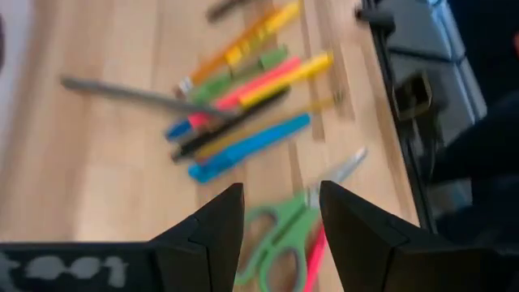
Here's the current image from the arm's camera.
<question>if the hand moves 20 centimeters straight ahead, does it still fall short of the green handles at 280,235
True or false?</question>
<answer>false</answer>
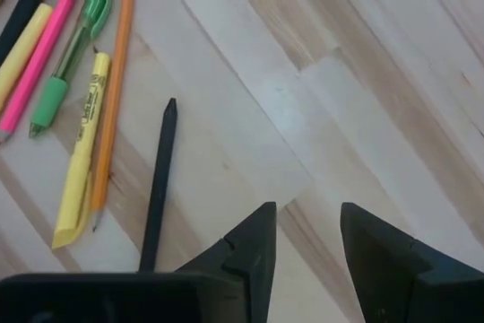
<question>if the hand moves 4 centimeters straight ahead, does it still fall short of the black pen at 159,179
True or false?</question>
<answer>true</answer>
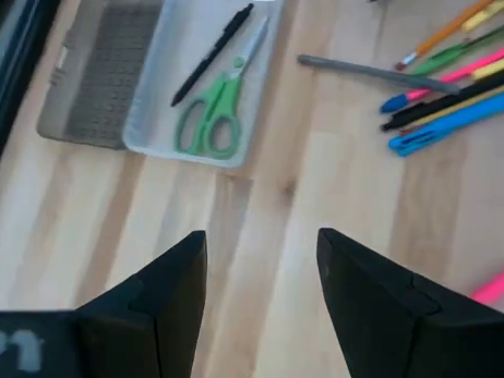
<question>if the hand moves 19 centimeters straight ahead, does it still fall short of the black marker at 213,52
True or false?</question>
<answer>true</answer>
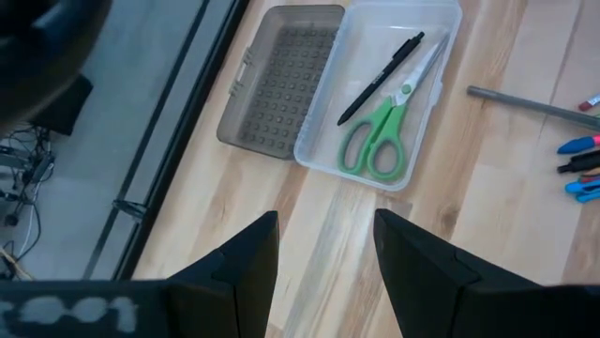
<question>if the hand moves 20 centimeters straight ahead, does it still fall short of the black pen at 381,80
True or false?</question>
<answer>true</answer>
